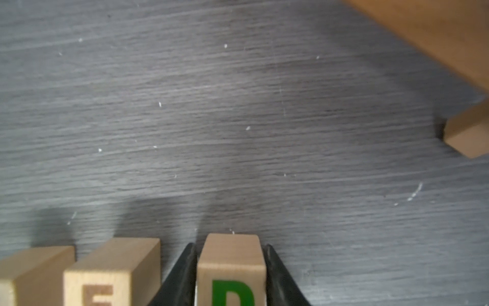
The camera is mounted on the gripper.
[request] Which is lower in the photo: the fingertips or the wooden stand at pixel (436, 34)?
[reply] In the photo, the fingertips appear lower than the wooden stand at pixel (436, 34).
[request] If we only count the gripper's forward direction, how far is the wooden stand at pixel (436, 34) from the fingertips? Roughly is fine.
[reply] Something like 5cm.
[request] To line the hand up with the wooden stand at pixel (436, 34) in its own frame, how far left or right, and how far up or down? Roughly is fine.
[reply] Move the gripper 11cm right and 10cm up.
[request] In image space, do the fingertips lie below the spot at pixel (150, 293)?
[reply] No.
